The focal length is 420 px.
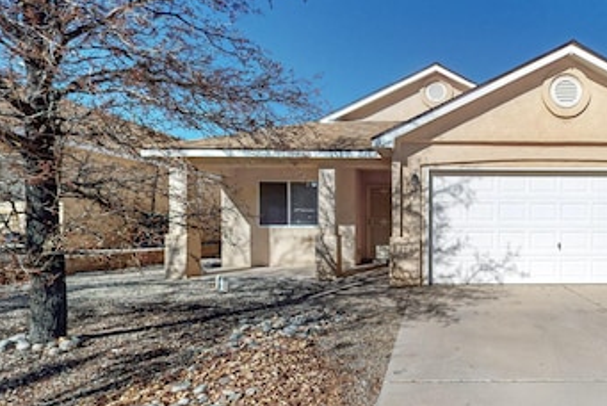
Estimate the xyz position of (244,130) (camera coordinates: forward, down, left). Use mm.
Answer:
(6031, -947, 683)

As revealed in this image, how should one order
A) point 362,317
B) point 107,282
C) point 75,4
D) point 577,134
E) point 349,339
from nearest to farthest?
point 75,4
point 349,339
point 362,317
point 577,134
point 107,282

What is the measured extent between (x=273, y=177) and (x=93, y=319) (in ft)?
20.1

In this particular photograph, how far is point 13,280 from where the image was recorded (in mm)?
9319

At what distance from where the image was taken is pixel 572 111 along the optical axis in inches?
304

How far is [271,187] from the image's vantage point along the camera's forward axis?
12.1 meters

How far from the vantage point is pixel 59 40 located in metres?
4.58

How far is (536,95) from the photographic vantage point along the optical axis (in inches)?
313

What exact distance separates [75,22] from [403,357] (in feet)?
15.3

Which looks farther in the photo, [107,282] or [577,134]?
[107,282]

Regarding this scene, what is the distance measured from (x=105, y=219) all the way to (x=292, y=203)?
22.8ft

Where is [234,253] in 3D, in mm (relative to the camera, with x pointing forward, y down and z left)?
(12077, 1413, 1680)

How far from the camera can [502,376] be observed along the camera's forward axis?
144 inches

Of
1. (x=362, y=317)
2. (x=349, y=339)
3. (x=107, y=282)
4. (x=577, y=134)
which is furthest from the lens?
(x=107, y=282)

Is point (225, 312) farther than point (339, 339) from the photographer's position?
Yes

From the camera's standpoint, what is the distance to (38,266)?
17.0ft

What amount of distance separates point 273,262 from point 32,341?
22.6 ft

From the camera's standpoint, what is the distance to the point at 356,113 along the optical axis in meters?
15.8

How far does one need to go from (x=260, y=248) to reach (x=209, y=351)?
7.01 m

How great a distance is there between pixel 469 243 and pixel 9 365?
7.19 metres

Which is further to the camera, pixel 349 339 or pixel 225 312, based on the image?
pixel 225 312

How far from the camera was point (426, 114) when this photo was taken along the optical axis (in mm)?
8317

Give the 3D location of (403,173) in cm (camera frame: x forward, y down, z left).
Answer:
(857, -60, -215)
